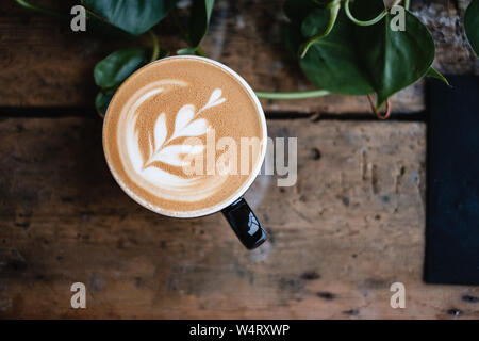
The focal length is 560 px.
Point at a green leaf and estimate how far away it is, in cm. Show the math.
Location: (335, 58)
Edge pixels: (316, 10), (350, 94)
Size in pixels = sqrt((350 - 316)^2 + (94 - 10)^2) = 91 px
Actual size: about 5.7 cm
Distance from the camera = focal length * actual size / size in pixels = 560 * 5.7 / 91 = 35.1 cm
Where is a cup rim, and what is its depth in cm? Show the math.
Location: (245, 183)
Edge pixels: (158, 213), (243, 79)
Size in pixels = sqrt((243 - 158)^2 + (213 - 79)^2) = 159 px
Actual size: about 9.3 cm
Distance from the camera = focal length * actual size / size in pixels = 560 * 9.3 / 159 = 32.8 cm
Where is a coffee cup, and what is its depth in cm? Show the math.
Location: (188, 141)
Edge pixels: (135, 72), (263, 241)
Size in pixels = sqrt((263 - 135)^2 + (241 - 72)^2) = 212 px
Actual size: about 12.4 cm
Distance from the camera = focal length * actual size / size in pixels = 560 * 12.4 / 212 = 32.8 cm
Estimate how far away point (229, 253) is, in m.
0.39
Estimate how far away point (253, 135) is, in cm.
32.8
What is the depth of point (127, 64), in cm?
36.3
